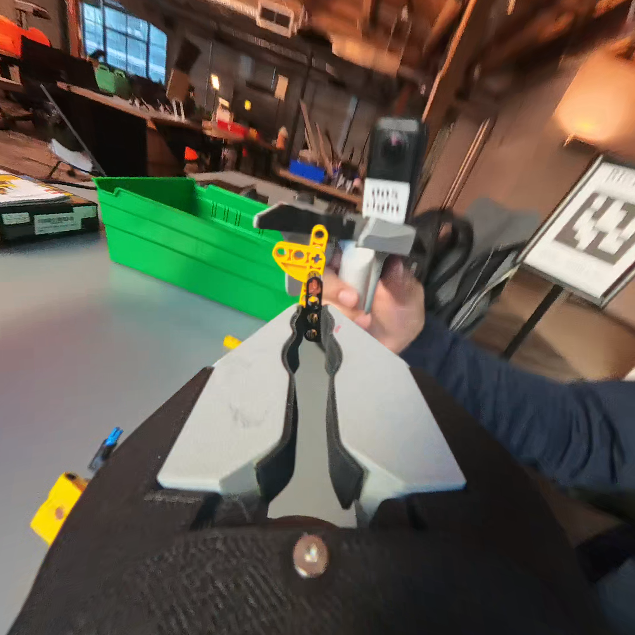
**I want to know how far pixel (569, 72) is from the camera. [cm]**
427.4 centimetres

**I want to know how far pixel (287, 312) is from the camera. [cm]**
12.3 centimetres

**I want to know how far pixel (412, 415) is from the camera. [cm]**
7.8 centimetres

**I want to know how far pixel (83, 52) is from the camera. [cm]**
513.2 centimetres

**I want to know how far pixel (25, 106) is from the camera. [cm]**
411.8 centimetres

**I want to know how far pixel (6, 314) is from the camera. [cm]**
28.4 centimetres

